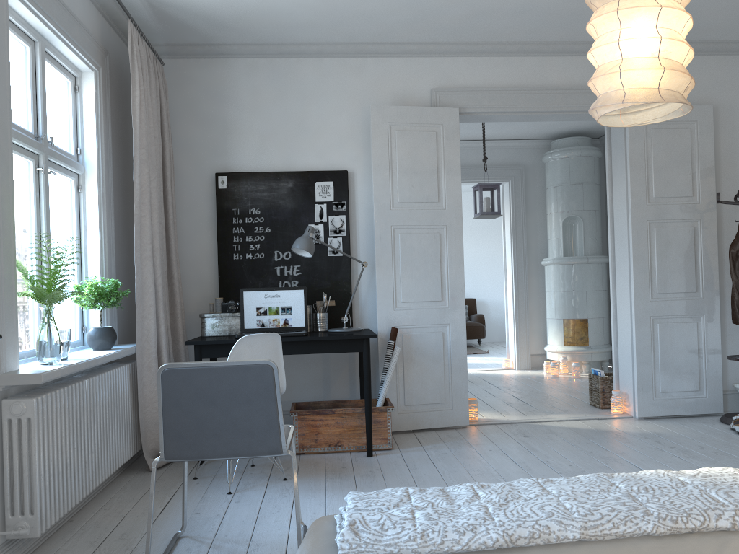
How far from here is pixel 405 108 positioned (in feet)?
15.1

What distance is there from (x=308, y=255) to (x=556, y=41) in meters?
2.44

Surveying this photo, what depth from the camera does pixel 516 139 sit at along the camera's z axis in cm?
780

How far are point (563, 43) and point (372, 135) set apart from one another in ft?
5.24

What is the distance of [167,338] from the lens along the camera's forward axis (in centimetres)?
407

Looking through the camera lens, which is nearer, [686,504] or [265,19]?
[686,504]

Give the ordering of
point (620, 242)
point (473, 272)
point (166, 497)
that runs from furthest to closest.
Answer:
point (473, 272) → point (620, 242) → point (166, 497)

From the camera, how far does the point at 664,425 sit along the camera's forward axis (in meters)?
4.55

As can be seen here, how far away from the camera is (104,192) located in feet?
12.3

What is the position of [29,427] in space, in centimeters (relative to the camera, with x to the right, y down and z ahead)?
(-135, 55, 254)

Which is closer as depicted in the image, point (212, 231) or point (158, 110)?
point (158, 110)

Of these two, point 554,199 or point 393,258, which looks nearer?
point 393,258

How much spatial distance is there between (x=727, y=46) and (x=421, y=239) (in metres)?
2.77

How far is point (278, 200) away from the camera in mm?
4605

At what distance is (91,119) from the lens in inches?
146

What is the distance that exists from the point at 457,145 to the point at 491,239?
7403mm

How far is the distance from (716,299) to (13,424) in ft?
15.2

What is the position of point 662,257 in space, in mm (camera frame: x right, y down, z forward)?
(2186, -236, 4780)

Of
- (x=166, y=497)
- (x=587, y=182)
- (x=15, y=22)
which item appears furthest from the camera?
(x=587, y=182)

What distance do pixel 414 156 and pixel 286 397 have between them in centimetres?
198

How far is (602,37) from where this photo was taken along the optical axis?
84.5 inches

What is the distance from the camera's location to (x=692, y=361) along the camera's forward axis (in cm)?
479

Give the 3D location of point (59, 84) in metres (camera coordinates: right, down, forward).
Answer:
(-1.70, -1.12, 3.51)
